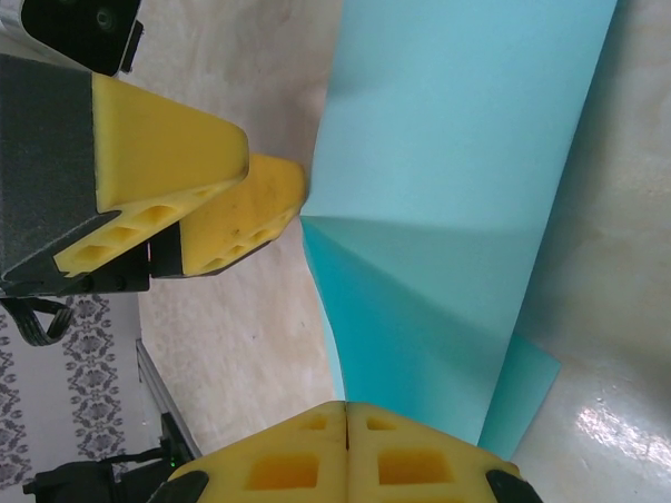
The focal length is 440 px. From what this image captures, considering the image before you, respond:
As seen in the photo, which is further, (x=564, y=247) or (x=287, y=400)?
(x=287, y=400)

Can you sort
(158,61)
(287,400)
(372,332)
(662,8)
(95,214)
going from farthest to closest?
(158,61)
(287,400)
(372,332)
(95,214)
(662,8)

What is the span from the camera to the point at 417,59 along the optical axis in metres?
0.13

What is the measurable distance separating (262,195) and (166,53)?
27.4 centimetres

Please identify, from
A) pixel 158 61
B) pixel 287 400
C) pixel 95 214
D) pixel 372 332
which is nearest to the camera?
pixel 95 214

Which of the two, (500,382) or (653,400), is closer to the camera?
(653,400)

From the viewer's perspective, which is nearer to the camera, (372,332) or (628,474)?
(628,474)

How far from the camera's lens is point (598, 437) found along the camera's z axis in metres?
0.10

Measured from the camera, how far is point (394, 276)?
13.6cm

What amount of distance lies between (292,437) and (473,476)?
0.098 feet

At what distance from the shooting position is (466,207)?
11.6 centimetres

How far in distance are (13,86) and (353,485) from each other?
4.89 inches

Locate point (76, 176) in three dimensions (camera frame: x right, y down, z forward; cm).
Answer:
(-6.4, -1.8, 10.8)

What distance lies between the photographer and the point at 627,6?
0.277 feet

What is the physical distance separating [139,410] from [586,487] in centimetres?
78.5

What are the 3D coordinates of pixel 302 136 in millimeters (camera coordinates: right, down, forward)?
(-15, -51, 195)

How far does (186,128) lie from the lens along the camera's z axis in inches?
4.55

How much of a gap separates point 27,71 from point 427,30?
106mm

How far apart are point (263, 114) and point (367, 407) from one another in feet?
0.59

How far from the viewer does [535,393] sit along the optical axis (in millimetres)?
109

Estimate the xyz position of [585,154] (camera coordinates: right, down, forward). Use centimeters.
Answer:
(5.4, -2.1, 9.4)

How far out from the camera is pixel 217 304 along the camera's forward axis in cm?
32.7

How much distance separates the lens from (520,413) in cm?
11.3
